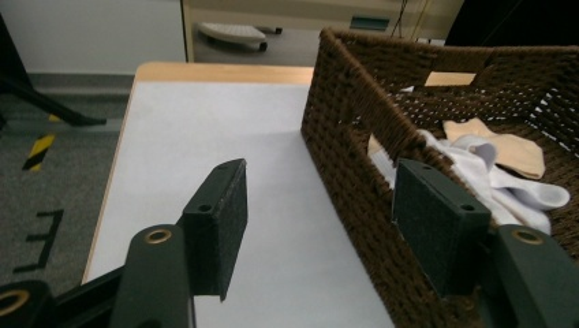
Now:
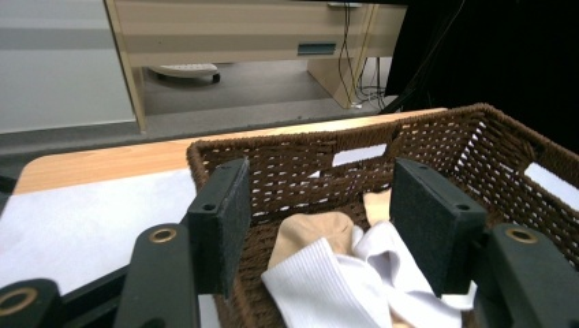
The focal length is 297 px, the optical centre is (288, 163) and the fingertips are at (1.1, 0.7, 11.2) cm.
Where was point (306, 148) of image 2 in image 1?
[410, 57]
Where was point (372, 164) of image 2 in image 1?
[459, 91]
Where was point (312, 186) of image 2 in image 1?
[404, 99]
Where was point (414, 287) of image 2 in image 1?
[504, 185]
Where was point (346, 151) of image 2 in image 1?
[440, 71]
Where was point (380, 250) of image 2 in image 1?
[480, 143]
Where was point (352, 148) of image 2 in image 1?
[447, 69]
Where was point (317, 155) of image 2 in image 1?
[417, 67]
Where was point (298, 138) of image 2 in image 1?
[407, 44]
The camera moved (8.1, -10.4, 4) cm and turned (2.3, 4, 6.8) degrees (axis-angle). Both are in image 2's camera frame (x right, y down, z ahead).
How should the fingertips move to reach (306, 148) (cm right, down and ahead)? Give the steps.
Match in image 1: (410, 57)
Lens distortion: small
Without the rotation = (410, 57) rotated by (-2.3, -4, -6.8) degrees = (373, 61)
Parallax in y = 61 - 148 = -87 px
Pixels from centre = 61 - 163 = -102 px
Depth = (focal length * move down - pixels from centre * move ahead) / parallax = (297 * (-10.4) - (-102) * 4) / (-87) = (-3088.8 - (-408)) / (-87) = -2680.8 / (-87) = 30.8 cm
Right of the camera = (x - centre x) * depth / focal length = (306 - 288) * 30.8 / 297 = 1.9 cm
Down from the camera = (y - centre y) * depth / focal length = (148 - 163) * 30.8 / 297 = -1.6 cm
From the fingertips = (right, down, depth) - fingertips = (1.9, -1.6, 30.8) - (1.1, 0.7, 11.2) = (0.8, -2.3, 19.6) cm
Between the fingers? no
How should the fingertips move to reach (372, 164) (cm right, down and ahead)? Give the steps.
Match in image 1: (459, 91)
Lens distortion: small
Without the rotation = (459, 91) rotated by (-2.3, -4, -6.8) degrees = (423, 88)
Parallax in y = 88 - 164 = -76 px
Pixels from centre = 88 - 163 = -75 px
Depth = (focal length * move down - pixels from centre * move ahead) / parallax = (297 * (-10.4) - (-75) * 4) / (-76) = (-3088.8 - (-300)) / (-76) = -2788.8 / (-76) = 36.7 cm
Right of the camera = (x - centre x) * depth / focal length = (372 - 288) * 36.7 / 297 = 10.4 cm
Down from the camera = (y - centre y) * depth / focal length = (164 - 163) * 36.7 / 297 = 0.1 cm
From the fingertips = (right, down, depth) - fingertips = (10.4, 0.1, 36.7) - (1.1, 0.7, 11.2) = (9.3, -0.6, 25.5) cm
Between the fingers? no
